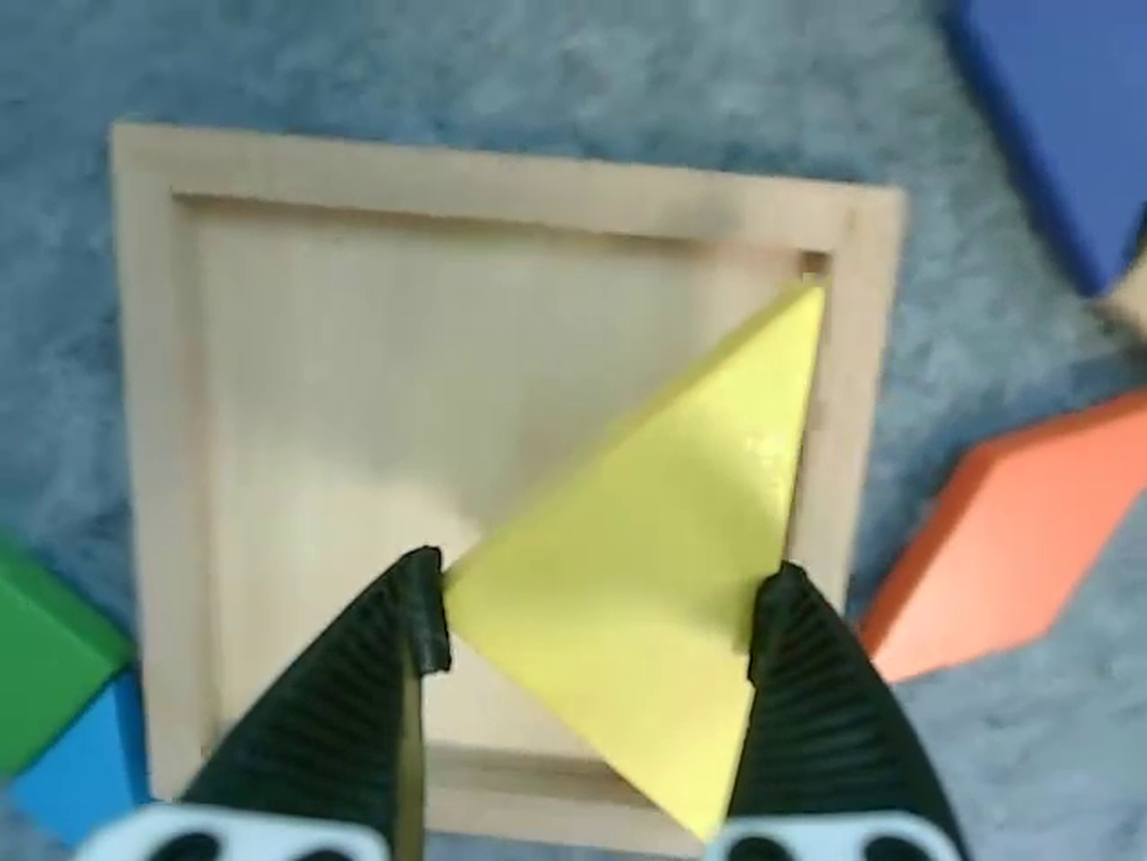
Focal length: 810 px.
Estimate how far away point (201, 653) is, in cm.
14.5
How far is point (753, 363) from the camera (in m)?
0.101
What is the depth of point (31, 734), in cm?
14.5
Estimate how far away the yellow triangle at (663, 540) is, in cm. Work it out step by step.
Physical size ~ 3.5 cm
Endpoints: (526, 512), (777, 565)
Size in pixels = sqrt((777 - 526)**2 + (565 - 512)**2) = 257 px
Depth = focal length * physical size / size in pixels = 810 * 3.5 / 257 = 11.0 cm
